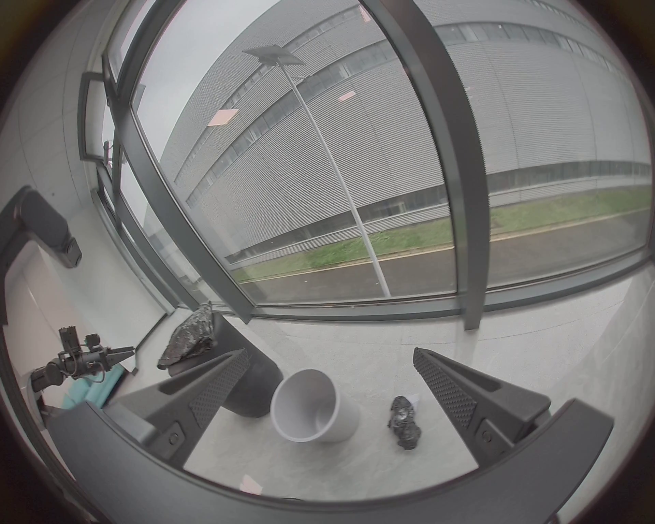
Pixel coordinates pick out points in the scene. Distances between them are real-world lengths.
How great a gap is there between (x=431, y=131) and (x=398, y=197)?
224 mm

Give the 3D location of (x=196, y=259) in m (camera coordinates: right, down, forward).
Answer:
(-0.902, -0.030, 1.059)

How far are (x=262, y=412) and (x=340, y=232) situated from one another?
864 mm

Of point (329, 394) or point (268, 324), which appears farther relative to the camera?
point (268, 324)

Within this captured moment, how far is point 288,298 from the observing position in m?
1.16

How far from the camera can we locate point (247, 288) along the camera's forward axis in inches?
51.01

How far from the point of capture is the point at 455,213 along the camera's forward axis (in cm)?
44.3

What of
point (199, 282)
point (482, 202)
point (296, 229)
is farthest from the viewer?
point (199, 282)

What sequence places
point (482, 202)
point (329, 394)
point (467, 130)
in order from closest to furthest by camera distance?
point (467, 130) < point (482, 202) < point (329, 394)

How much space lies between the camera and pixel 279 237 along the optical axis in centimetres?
83.5

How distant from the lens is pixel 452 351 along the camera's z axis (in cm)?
53.8

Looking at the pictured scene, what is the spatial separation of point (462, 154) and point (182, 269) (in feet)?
8.17

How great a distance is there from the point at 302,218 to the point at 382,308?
55.5 centimetres

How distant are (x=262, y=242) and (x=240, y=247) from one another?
205 mm

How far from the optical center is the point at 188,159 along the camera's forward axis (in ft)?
2.41

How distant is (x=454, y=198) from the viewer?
1.331ft

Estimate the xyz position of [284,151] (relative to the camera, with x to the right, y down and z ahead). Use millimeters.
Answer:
(-155, -404, 571)

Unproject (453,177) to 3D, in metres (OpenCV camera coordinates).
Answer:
(0.312, -0.212, 0.355)

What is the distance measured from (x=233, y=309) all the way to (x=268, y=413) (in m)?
0.84

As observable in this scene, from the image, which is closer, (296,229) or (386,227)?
(386,227)

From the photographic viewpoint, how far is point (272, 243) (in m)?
0.88

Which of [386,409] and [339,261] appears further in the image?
[339,261]

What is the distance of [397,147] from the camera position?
0.44 metres
